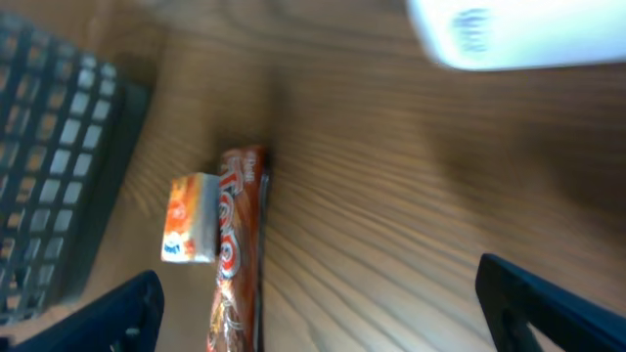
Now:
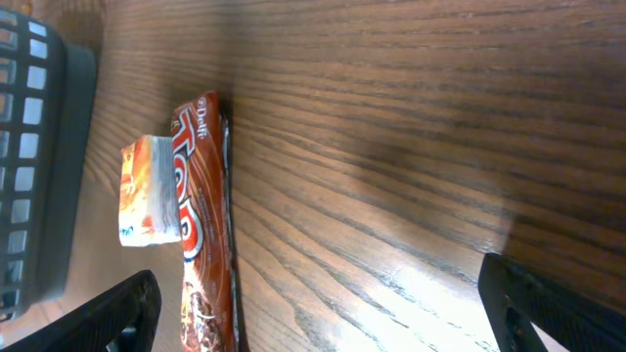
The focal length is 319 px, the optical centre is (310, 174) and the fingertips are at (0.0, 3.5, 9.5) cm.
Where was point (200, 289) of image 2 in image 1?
[233, 304]
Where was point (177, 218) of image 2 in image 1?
[215, 243]
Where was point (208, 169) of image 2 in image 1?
[251, 208]
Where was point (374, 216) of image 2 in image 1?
[383, 258]
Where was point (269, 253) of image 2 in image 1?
[292, 279]
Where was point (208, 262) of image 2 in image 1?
[242, 282]
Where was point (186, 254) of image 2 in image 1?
[225, 273]
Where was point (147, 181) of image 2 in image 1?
[195, 210]
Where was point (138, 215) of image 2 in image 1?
[185, 237]
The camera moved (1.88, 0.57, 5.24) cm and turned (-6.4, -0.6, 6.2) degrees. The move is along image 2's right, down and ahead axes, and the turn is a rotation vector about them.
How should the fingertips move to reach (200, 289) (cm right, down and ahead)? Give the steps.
Match in image 1: (233, 304)
Lens distortion: small
Corrected for the turn = (233, 304) rotated by (6.4, 0.6, -6.2) degrees = (251, 271)
Shift in x = 251 - 200 = 51 px
Pixels from centre = 251 - 310 = -59 px
Depth = (focal length × move right - pixels from centre × move ahead) / shift = (319 × 1.88 - (-59) × 5.24) / 51 = (599.72 - (-309.16)) / 51 = 908.88 / 51 = 17.8 cm
Right of the camera = (x - centre x) × depth / focal length = (200 - 310) × 17.8 / 319 = -6.1 cm
Down from the camera = (y - centre y) × depth / focal length = (289 - 174) × 17.8 / 319 = 6.4 cm
From the fingertips = (right, down, depth) - fingertips = (-6.1, 6.4, 17.8) - (0.0, 3.5, 9.5) = (-6.1, 2.9, 8.3) cm
Between the fingers? no
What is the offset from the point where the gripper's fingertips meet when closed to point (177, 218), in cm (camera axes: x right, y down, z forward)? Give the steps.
Match in image 1: (215, 243)
Lens distortion: small
Corrected for the turn = (215, 243) rotated by (6.4, 0.6, -6.2) degrees = (226, 216)
Shift in x = 226 - 177 = 49 px
Pixels from centre = 226 - 310 = -84 px
Depth = (focal length × move right - pixels from centre × move ahead) / shift = (319 × 1.88 - (-84) × 5.24) / 49 = (599.72 - (-440.16)) / 49 = 1039.88 / 49 = 21.2 cm
Right of the camera = (x - centre x) × depth / focal length = (177 - 310) × 21.2 / 319 = -8.8 cm
Down from the camera = (y - centre y) × depth / focal length = (218 - 174) × 21.2 / 319 = 2.9 cm
From the fingertips = (right, down, depth) - fingertips = (-8.8, 2.9, 21.2) - (0.0, 3.5, 9.5) = (-8.8, -0.6, 11.7) cm
Between the fingers? no
